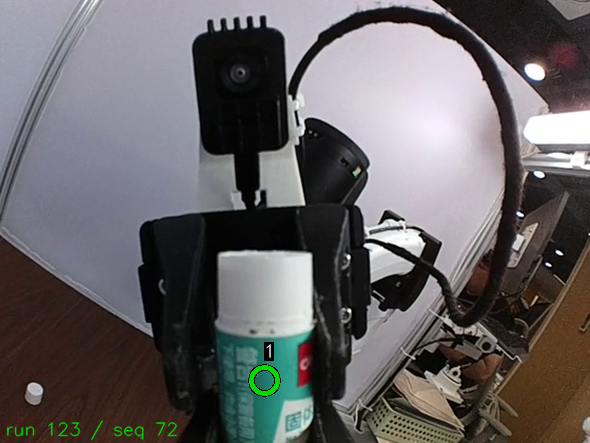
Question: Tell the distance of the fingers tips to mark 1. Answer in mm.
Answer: 35mm

